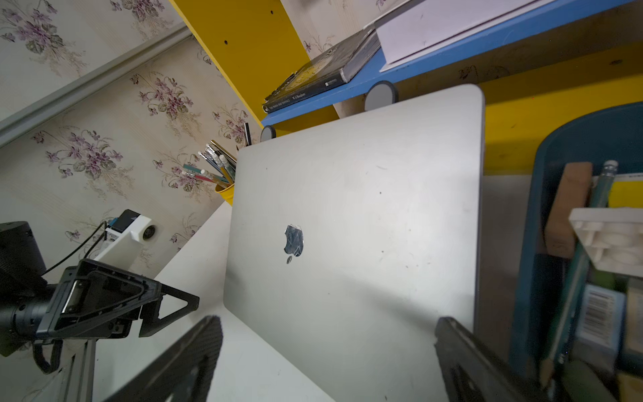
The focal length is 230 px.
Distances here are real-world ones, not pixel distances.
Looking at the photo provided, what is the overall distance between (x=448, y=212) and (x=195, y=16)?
452 mm

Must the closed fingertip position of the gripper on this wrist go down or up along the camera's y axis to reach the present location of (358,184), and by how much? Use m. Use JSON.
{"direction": "up", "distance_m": 0.062}

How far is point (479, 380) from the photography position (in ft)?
0.217

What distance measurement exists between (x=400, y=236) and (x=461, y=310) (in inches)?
1.98

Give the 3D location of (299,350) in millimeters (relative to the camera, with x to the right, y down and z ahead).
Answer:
(-22, 128, 204)

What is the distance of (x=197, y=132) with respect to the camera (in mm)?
688

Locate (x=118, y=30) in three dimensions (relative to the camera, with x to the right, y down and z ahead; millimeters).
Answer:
(-504, -388, 553)

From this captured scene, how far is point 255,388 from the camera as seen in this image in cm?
23.7

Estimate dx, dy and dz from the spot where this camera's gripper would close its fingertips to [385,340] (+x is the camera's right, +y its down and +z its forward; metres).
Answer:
(0.042, 0.038, 0.057)

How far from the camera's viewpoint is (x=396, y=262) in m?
0.152

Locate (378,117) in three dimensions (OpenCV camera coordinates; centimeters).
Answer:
(4.2, -5.8, 17.0)

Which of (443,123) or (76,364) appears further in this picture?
(76,364)

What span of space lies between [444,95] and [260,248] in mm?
229

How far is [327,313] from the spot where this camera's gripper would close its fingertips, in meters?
0.097

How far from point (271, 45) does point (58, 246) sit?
639 millimetres

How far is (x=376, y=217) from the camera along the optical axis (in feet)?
0.542

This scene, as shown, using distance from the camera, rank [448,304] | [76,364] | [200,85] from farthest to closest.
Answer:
[200,85], [76,364], [448,304]

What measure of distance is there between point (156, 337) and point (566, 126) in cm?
58.8

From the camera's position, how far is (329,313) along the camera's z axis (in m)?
0.183

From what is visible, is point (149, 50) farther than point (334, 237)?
Yes

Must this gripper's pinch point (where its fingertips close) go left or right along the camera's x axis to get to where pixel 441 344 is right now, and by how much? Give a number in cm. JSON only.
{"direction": "right", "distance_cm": 4.5}

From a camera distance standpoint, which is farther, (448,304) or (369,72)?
(369,72)

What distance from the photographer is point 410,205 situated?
149 millimetres

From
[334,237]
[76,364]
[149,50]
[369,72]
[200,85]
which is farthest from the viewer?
[200,85]

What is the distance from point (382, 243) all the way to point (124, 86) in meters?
0.742

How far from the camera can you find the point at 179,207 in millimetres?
669

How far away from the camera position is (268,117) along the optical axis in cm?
42.9
